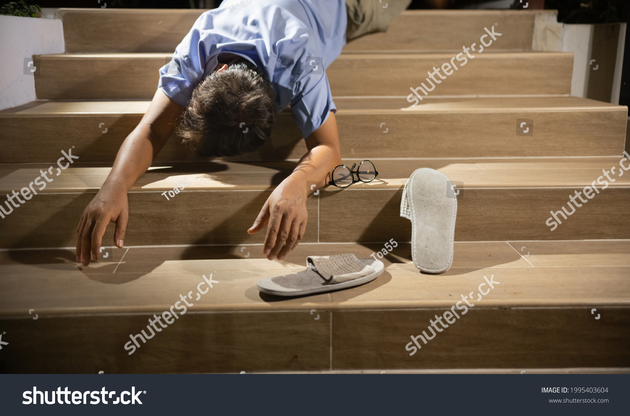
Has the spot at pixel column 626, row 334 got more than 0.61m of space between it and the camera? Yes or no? yes
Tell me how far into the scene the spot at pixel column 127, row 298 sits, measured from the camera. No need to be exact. around 1.4m
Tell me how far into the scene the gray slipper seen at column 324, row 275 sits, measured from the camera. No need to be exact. around 1.4m
